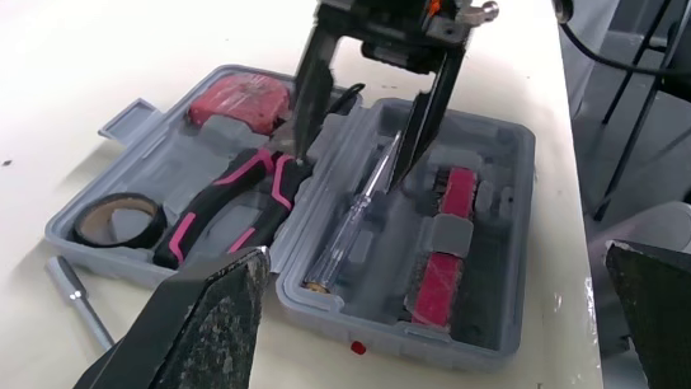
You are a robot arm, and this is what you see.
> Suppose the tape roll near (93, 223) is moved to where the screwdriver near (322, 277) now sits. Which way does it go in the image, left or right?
Right
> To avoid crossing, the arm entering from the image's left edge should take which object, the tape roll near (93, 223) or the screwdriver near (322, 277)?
The tape roll
